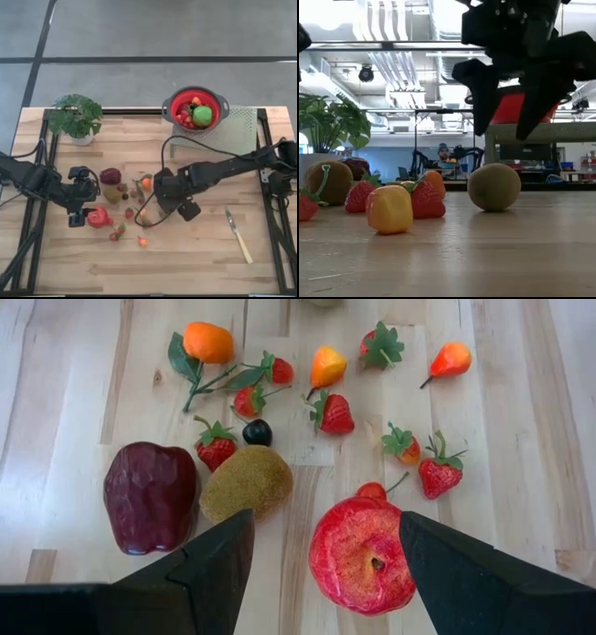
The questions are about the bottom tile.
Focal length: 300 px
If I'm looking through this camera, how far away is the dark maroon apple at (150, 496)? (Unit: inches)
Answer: 8.2 inches
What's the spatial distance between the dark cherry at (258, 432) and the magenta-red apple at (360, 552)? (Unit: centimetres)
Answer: 13.0 centimetres
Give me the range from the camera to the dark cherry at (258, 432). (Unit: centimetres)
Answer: 25.3 centimetres
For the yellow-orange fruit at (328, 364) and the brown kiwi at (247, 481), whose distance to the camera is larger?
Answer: the yellow-orange fruit
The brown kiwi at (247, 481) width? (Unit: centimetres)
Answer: 6.8 centimetres
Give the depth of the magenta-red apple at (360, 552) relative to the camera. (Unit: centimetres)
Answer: 18.4 centimetres
